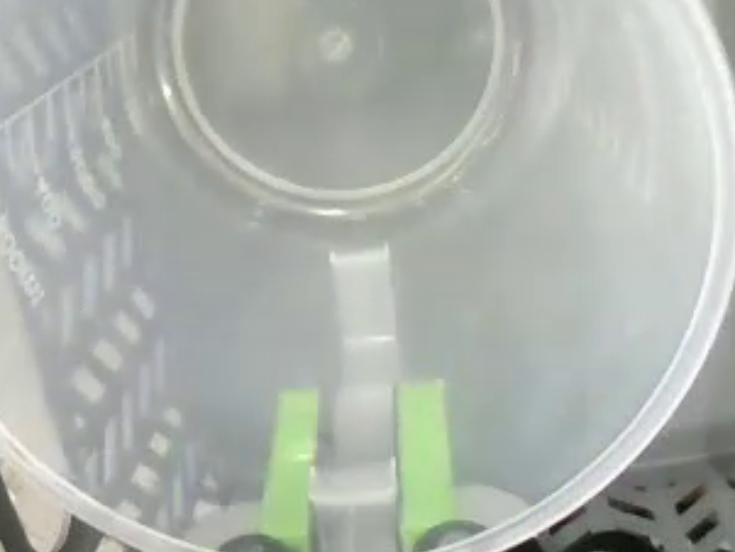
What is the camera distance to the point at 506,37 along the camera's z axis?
16.9 centimetres

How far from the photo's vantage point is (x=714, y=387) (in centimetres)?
23.0

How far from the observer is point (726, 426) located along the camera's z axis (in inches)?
9.26

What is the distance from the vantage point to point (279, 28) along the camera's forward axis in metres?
0.172

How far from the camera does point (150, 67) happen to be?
16.0 centimetres

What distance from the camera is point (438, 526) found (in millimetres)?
105

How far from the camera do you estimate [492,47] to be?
17.3 cm

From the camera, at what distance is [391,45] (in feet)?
0.572
